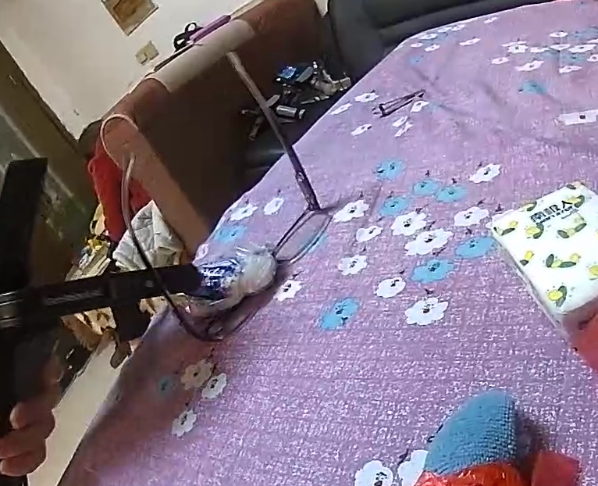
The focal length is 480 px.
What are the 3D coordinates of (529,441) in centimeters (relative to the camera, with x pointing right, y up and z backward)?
(7.9, -6.7, -14.1)

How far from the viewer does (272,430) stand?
224mm

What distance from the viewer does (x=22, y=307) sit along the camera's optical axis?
0.782 ft

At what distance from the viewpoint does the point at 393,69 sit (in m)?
0.592

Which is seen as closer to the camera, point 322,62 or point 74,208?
point 322,62

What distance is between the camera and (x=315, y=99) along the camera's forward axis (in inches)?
60.33

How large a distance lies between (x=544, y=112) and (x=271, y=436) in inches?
11.52

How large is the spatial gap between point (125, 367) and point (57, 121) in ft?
10.661

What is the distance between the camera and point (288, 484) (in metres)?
0.193

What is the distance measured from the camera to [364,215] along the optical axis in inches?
13.02

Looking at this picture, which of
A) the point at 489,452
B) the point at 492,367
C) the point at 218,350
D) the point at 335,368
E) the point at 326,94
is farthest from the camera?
the point at 326,94

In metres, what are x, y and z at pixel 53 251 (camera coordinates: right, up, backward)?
(-1.686, 0.041, -2.992)

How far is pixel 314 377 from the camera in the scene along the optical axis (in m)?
0.236

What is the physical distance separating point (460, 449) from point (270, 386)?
136 millimetres

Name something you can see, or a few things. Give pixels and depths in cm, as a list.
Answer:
- tissue pack [576, 255]: 16.8 cm

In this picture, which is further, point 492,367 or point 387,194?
point 387,194

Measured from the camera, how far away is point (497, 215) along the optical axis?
25.5 cm

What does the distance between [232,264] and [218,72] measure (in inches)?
50.45
